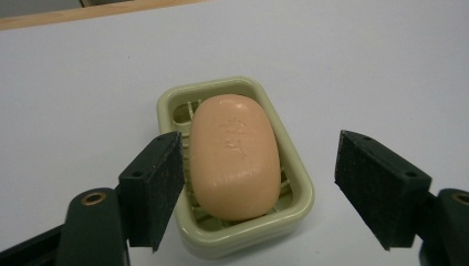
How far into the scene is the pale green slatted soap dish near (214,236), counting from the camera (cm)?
The pale green slatted soap dish near (214,236) sits about 12.7 centimeters away.

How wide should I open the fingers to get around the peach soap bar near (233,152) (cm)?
5.3 centimeters, roughly.

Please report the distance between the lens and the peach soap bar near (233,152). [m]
That's 0.136 meters.

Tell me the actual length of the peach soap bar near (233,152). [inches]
Estimated 3.0 inches.

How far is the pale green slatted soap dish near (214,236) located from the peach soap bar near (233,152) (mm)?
They're about 46 millimeters apart.

